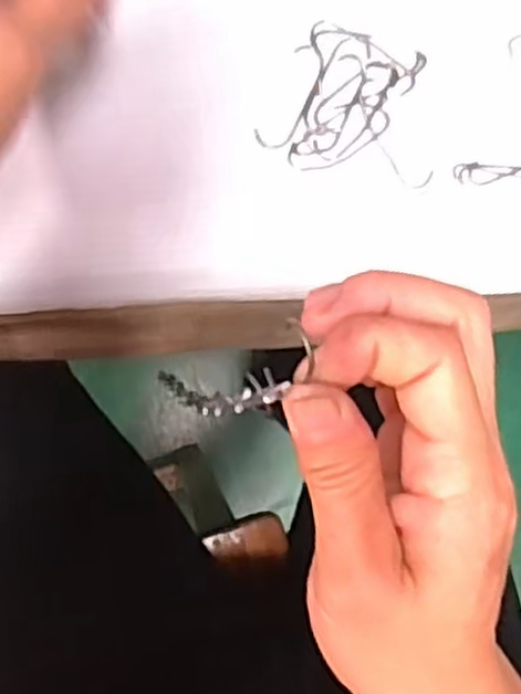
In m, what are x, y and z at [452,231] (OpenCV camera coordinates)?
(0.084, -0.050, 0.365)

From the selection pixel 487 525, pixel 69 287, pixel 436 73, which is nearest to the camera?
pixel 487 525

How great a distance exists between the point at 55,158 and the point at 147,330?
0.287 ft

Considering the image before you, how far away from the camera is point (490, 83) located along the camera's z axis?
36.8cm

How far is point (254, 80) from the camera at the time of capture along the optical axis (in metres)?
0.35

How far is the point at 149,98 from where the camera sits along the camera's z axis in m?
0.34

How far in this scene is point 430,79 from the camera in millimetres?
364

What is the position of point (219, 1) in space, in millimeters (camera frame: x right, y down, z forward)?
(-17, -147, 351)

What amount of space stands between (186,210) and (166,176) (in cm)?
1.6

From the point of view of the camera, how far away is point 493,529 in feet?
0.69

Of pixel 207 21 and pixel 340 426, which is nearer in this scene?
pixel 340 426

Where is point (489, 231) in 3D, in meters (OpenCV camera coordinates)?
(0.100, -0.051, 0.367)

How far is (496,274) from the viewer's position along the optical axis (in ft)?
1.21

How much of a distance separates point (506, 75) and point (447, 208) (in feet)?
0.22

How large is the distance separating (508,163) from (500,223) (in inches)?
1.05

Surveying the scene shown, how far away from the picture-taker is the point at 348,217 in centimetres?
35.8

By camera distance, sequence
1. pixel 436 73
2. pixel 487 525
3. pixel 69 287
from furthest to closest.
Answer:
1. pixel 436 73
2. pixel 69 287
3. pixel 487 525

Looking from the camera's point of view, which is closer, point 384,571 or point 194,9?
point 384,571

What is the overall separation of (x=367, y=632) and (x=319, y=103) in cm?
22.9

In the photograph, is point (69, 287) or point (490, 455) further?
point (69, 287)

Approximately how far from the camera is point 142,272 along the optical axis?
337 millimetres

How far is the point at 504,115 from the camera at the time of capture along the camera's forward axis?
1.211 ft

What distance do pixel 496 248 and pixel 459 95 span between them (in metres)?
0.07
